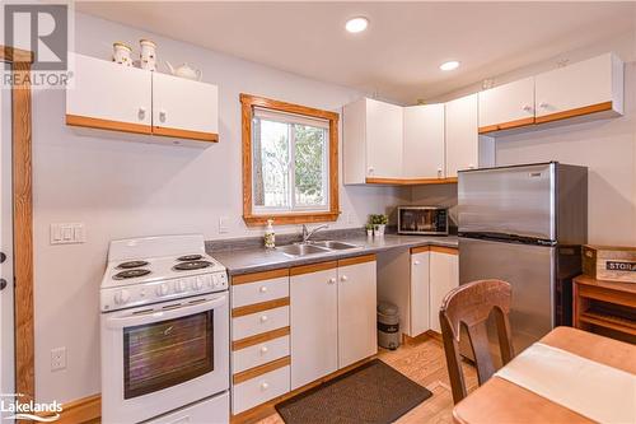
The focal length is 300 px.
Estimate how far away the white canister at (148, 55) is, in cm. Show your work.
Opposite edges: (148, 39), (147, 70)
Real size ≈ 17.7 cm
Apparent size = √((148 - 147)² + (70 - 39)²) = 31 px
Depth = focal length × real size / apparent size = 300 × 17.7 / 31 = 171.3 cm
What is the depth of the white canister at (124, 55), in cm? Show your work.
Opposite edges: (122, 43), (122, 65)
Real size ≈ 12.4 cm
Apparent size = 65 - 43 = 22 px
Depth = focal length × real size / apparent size = 300 × 12.4 / 22 = 169.1 cm
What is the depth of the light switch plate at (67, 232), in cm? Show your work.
Opposite edges: (49, 234), (85, 233)
Real size ≈ 21.2 cm
Apparent size = √((85 - 49)² + (234 - 233)²) = 36 px
Depth = focal length × real size / apparent size = 300 × 21.2 / 36 = 176.7 cm
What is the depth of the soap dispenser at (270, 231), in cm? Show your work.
Opposite edges: (270, 219), (269, 248)
Real size ≈ 24.1 cm
Apparent size = √((270 - 269)² + (248 - 219)²) = 29 px
Depth = focal length × real size / apparent size = 300 × 24.1 / 29 = 249.3 cm
